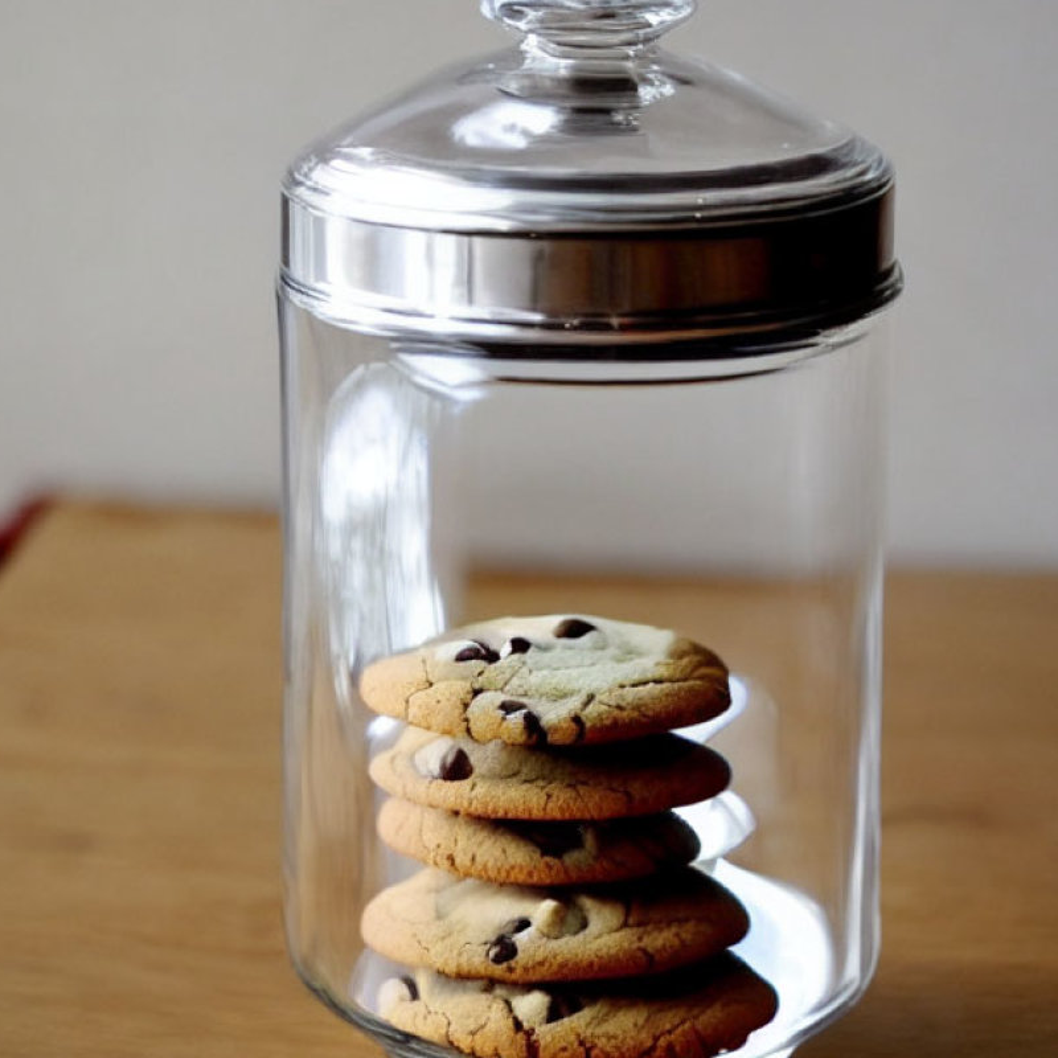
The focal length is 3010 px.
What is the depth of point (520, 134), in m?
0.574
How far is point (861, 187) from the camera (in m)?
0.585
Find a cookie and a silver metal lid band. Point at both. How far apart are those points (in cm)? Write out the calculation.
Cookie: pixel (552, 926), depth ≈ 58.3 cm
Silver metal lid band: pixel (599, 278), depth ≈ 55.6 cm
Offset in the image plane ≈ 12.3 cm
Depth offset = 58.3 − 55.6 = 2.7 cm
Total distance = √(offset in the image plane² + depth offset²) = √(12.3² + 2.7²) = 12.6 cm
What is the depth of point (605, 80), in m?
0.594
